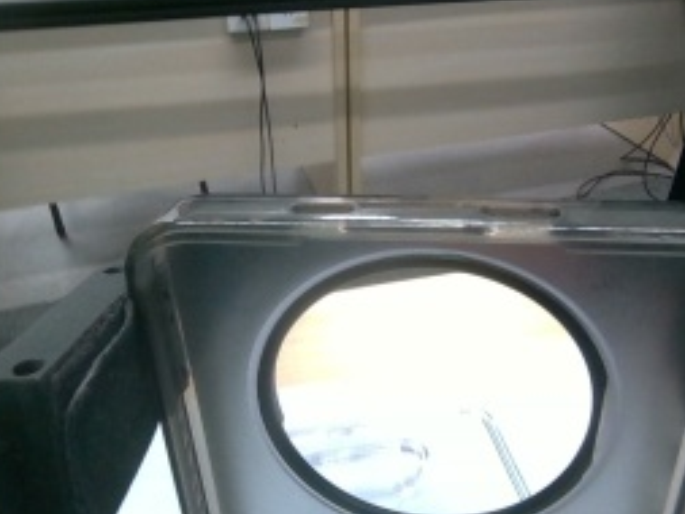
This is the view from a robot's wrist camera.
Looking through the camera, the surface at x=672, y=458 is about 8 cm away.
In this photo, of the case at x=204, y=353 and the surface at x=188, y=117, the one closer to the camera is the case at x=204, y=353.
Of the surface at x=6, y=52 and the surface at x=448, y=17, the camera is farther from the surface at x=448, y=17.
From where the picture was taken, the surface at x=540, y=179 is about 188 cm away.
